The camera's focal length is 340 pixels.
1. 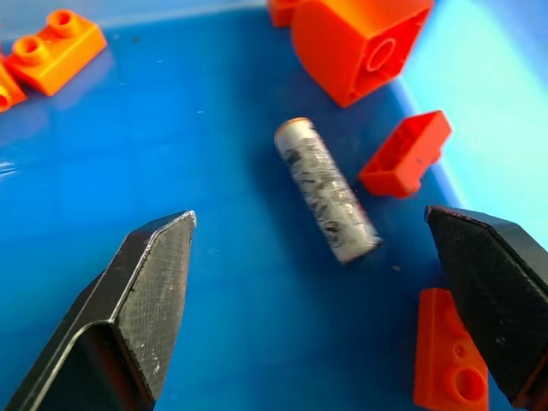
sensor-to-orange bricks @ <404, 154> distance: 4 inches
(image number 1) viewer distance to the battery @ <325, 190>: 4 inches
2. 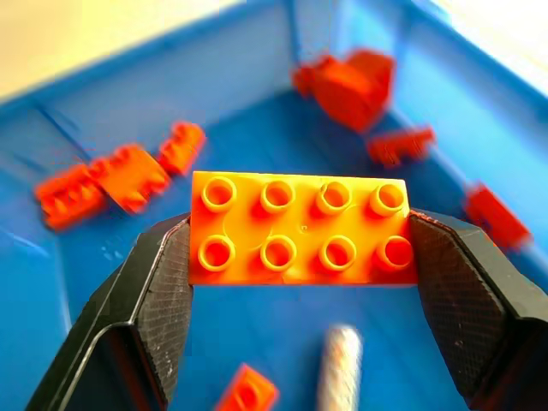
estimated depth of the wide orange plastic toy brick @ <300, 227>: 4 inches
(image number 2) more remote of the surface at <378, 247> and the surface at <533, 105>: the surface at <533, 105>
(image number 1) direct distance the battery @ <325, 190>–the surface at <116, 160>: 3 inches
